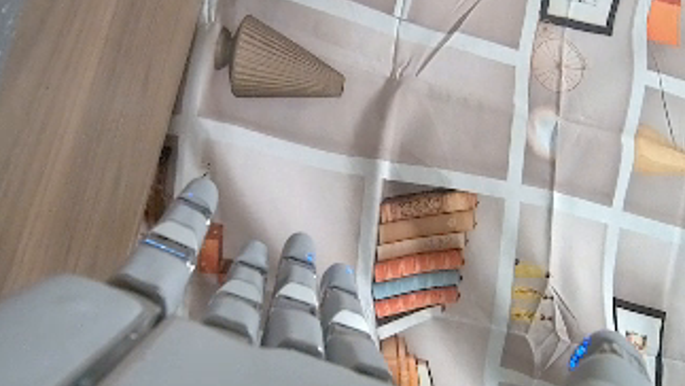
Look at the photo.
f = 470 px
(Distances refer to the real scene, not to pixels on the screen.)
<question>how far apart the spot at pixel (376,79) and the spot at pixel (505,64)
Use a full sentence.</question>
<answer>The segment joining the spot at pixel (376,79) and the spot at pixel (505,64) has a length of 15.2 centimetres.</answer>
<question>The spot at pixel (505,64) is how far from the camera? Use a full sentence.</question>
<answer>The spot at pixel (505,64) lies at roughly 55.2 centimetres from the camera.</answer>
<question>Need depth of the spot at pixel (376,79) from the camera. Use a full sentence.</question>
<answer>The spot at pixel (376,79) appears at a camera distance of 53.2 centimetres.</answer>
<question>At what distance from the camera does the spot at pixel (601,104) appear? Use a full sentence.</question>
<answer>The spot at pixel (601,104) appears at a camera distance of 55.7 centimetres.</answer>
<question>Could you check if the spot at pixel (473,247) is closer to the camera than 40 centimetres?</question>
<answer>no</answer>
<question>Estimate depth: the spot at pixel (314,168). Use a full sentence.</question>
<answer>The spot at pixel (314,168) is at a depth of 51.0 centimetres.</answer>
